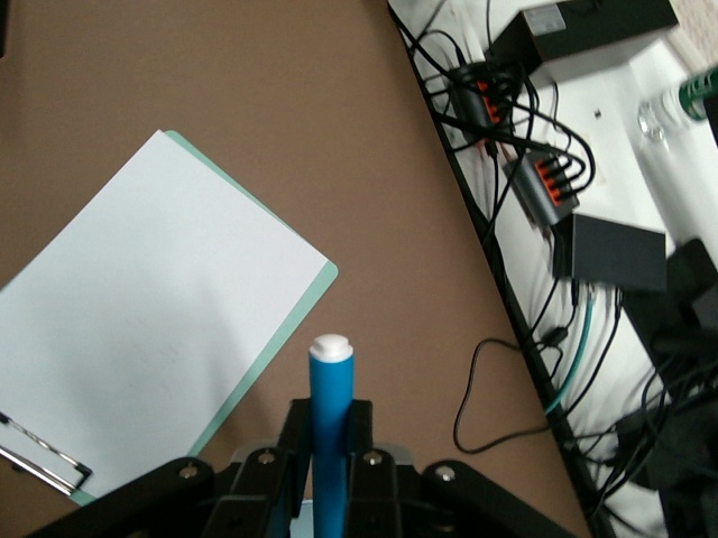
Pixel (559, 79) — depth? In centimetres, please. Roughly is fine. 56
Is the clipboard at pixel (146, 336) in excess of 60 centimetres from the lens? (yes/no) No
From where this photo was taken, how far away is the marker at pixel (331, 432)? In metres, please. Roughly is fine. 0.15
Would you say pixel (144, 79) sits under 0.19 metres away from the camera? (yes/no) No
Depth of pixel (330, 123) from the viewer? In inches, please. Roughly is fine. 19
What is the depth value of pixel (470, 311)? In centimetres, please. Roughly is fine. 50
